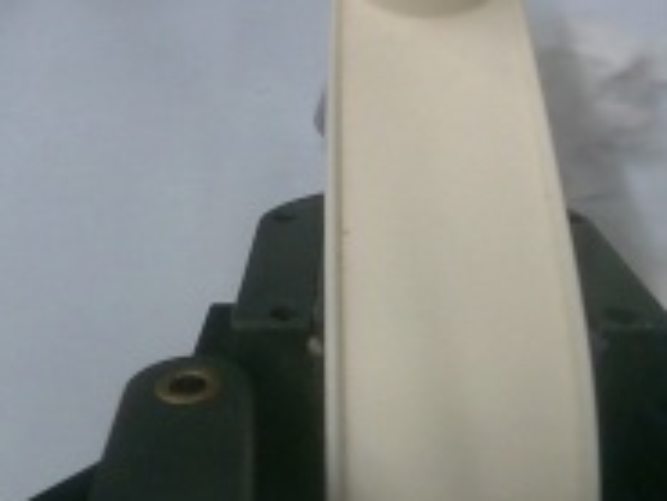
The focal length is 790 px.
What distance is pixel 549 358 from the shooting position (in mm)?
76

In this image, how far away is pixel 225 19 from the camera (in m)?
0.24

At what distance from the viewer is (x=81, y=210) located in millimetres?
214

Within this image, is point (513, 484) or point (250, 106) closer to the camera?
point (513, 484)

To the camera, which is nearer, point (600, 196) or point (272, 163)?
point (600, 196)

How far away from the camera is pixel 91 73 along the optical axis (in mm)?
243

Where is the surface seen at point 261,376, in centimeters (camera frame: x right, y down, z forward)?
(-0.7, 1.2, 7.9)

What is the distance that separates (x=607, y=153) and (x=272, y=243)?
0.13 meters

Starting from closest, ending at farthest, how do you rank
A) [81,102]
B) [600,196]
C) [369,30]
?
[369,30] < [600,196] < [81,102]

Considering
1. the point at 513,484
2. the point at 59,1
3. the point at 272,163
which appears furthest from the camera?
the point at 59,1

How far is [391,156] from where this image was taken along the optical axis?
3.50 inches

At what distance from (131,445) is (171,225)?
0.478 feet

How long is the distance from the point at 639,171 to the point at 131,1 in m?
0.17

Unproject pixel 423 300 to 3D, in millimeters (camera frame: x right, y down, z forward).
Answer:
(9, 5, 79)

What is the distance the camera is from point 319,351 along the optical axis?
0.08m

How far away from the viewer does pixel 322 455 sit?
8.0cm

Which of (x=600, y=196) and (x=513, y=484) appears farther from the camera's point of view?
(x=600, y=196)

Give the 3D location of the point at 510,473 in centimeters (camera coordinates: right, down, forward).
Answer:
(1.6, 2.0, 7.2)

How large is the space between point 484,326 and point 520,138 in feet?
0.08

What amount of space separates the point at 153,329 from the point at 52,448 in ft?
0.11

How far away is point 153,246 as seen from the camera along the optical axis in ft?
0.67

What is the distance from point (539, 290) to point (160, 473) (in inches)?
1.61

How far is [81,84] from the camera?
241 millimetres
